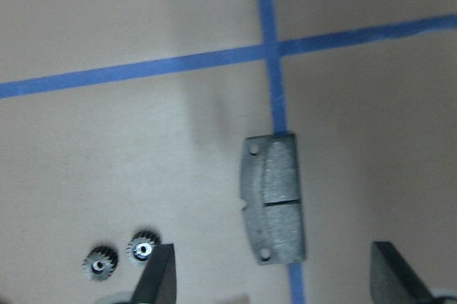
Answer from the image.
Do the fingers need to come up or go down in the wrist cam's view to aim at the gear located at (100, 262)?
down
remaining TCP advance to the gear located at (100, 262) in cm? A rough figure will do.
11 cm
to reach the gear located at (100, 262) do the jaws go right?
no
